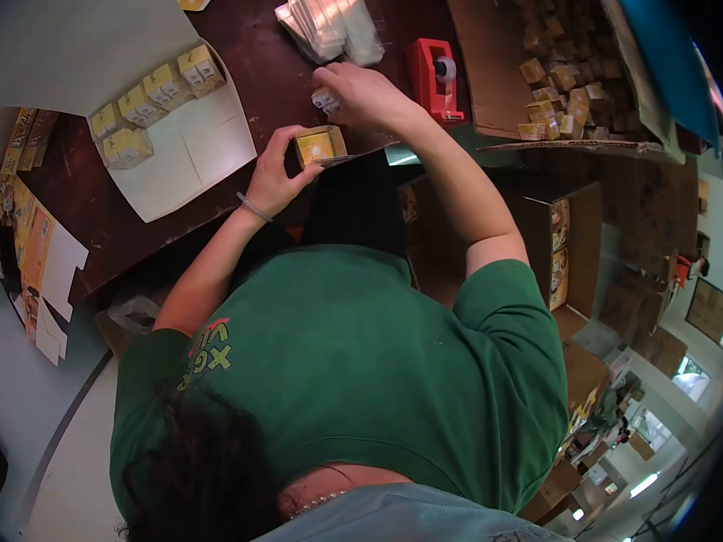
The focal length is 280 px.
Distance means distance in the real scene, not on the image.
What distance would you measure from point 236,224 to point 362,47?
0.33 m

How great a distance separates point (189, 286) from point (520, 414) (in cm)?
40.0

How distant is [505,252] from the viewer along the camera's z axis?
0.32m

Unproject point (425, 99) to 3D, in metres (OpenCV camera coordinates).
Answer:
(0.110, -0.270, 0.373)

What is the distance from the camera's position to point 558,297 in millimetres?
699

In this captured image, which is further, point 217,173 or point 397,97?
point 217,173

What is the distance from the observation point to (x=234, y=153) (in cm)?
34.9

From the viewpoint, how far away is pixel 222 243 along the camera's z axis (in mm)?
344

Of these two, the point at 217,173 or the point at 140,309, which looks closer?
the point at 217,173

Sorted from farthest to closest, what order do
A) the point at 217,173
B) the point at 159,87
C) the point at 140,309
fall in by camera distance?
the point at 140,309 > the point at 217,173 > the point at 159,87

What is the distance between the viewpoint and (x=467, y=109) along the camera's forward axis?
1.425ft

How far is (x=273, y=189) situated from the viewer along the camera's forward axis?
1.100 ft

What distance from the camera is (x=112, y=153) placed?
233 millimetres

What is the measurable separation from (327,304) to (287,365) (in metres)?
0.07

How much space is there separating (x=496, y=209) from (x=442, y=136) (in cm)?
11.5

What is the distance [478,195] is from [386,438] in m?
0.28

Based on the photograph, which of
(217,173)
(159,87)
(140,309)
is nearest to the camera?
(159,87)

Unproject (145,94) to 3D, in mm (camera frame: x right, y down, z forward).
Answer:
(-276, -235, 224)

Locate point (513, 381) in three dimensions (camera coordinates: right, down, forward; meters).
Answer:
(0.122, 0.087, 0.184)

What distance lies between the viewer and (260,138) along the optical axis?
1.201ft

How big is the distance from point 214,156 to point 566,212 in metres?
0.82

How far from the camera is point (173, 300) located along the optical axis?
321 mm
